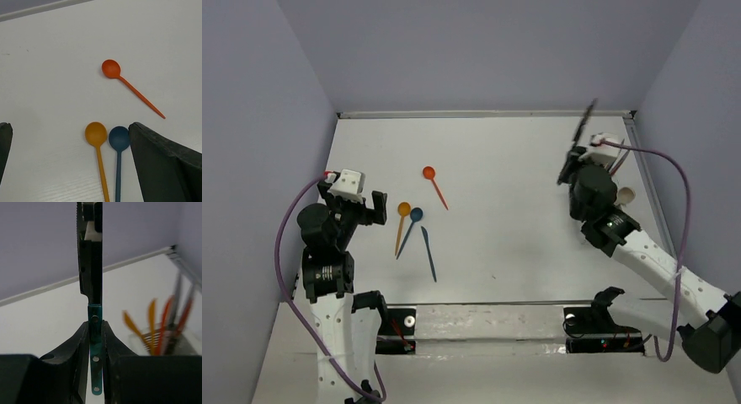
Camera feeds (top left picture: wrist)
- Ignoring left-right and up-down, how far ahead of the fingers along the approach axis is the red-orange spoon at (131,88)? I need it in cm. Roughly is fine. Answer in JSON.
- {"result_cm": 22}
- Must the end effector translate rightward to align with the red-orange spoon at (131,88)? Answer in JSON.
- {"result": true}
